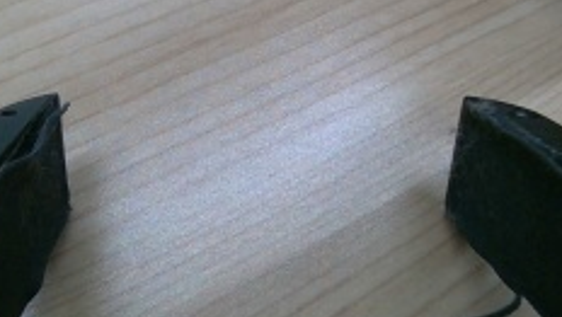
Please report the distance between the lens and the spot at (551, 95). No need to be exact.
=> The camera is 13 cm from the spot at (551, 95).
What is the depth value of the spot at (95, 73)? No need to be exact.
=> That's 11 cm.
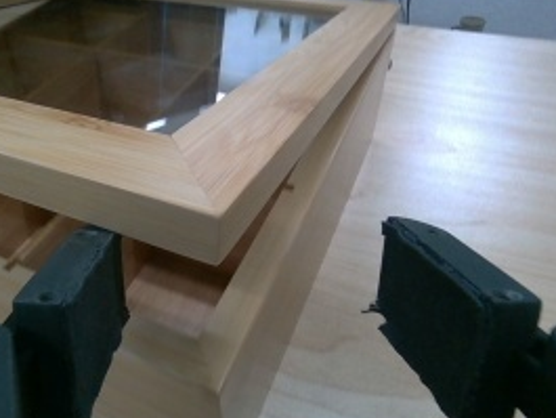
Please report the distance between the lens and the spot at (105, 148). No need to be exact.
=> The camera is 9 cm from the spot at (105, 148).
What is the depth value of the lid at (87, 169)? No need to be exact.
=> That's 9 cm.
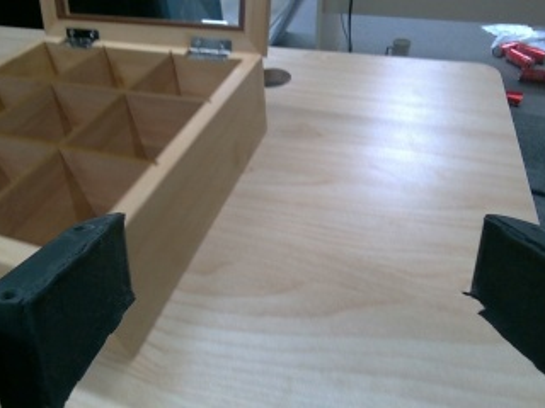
Please report the distance between the lens and the hinges at (206, 46). No need to be exact.
=> The camera is 31 cm from the hinges at (206, 46).
What is the depth value of the box at (191, 160)? No need to be exact.
=> That's 22 cm.
